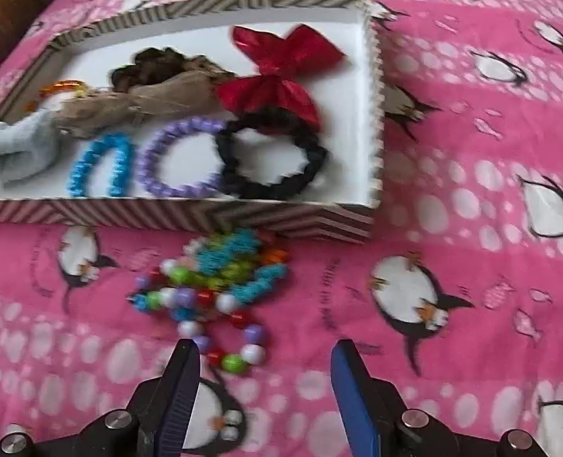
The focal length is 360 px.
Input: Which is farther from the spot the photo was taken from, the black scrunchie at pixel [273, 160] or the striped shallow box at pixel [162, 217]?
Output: the black scrunchie
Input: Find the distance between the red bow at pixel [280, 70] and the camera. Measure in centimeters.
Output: Roughly 23.0 cm from the viewpoint.
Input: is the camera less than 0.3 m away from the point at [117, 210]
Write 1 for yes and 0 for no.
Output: 1
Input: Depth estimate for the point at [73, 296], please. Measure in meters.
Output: Somewhere near 0.187 m.
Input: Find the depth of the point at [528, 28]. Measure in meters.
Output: Looks like 0.266 m.
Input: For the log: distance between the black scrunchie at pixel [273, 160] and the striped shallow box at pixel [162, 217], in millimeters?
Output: 74 mm or so.
